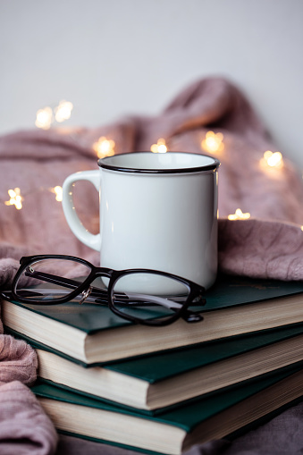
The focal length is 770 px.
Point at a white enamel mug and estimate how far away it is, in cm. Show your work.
Pixel: (154, 213)
Opposite edges: (63, 186), (216, 232)
Apparent size = sqrt((216 - 63)**2 + (232 - 186)**2) = 160 px
True size ~ 11.0 cm
Depth = focal length * true size / apparent size = 770 * 11.0 / 160 = 52.9 cm
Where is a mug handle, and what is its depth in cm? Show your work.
Pixel: (71, 209)
Opposite edges: (76, 172), (84, 244)
Apparent size = sqrt((84 - 76)**2 + (244 - 172)**2) = 72 px
True size ~ 5.4 cm
Depth = focal length * true size / apparent size = 770 * 5.4 / 72 = 57.8 cm
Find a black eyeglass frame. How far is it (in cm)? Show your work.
Pixel: (110, 289)
Opposite edges: (17, 271), (205, 303)
Apparent size = sqrt((205 - 17)**2 + (303 - 271)**2) = 191 px
True size ~ 12.5 cm
Depth = focal length * true size / apparent size = 770 * 12.5 / 191 = 50.4 cm
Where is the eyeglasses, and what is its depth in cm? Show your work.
Pixel: (108, 289)
Opposite edges: (17, 274), (205, 303)
Apparent size = sqrt((205 - 17)**2 + (303 - 274)**2) = 190 px
True size ~ 12.8 cm
Depth = focal length * true size / apparent size = 770 * 12.8 / 190 = 51.9 cm
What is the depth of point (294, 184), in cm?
81.3
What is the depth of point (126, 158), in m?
0.581
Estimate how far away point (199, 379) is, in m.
0.477
